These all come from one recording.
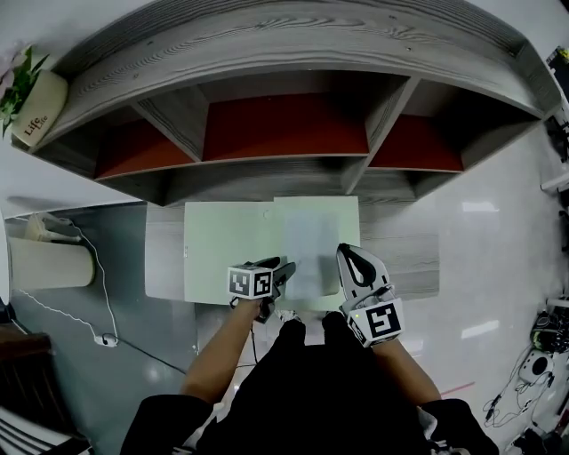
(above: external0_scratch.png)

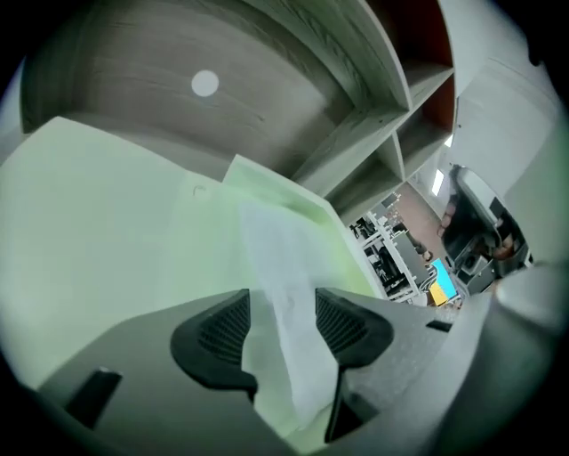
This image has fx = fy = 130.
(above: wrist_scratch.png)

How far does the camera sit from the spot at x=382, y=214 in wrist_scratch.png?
Roughly 1.779 m.
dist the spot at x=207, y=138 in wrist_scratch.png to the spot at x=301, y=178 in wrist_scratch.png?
Roughly 0.251 m.
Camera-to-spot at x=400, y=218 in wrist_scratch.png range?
Roughly 1.882 m.
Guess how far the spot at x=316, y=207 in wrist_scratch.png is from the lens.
Roughly 0.248 m.
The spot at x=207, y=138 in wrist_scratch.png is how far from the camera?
Roughly 0.237 m.
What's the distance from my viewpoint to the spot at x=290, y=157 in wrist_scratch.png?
Roughly 0.332 m.
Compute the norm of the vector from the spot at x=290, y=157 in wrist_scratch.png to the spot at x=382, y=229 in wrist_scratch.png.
Roughly 2.048 m.
